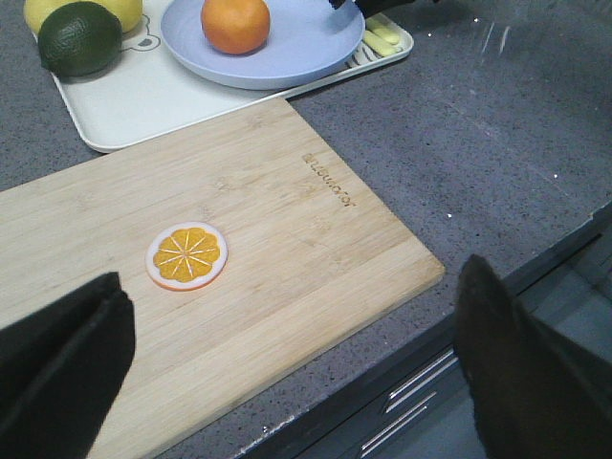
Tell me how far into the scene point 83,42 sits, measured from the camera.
Estimated at 45.5 centimetres.

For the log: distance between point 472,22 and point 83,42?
It's about 45.8 centimetres.

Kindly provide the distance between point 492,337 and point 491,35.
Around 58.1 centimetres.

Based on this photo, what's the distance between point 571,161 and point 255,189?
I'd say 29.7 centimetres.

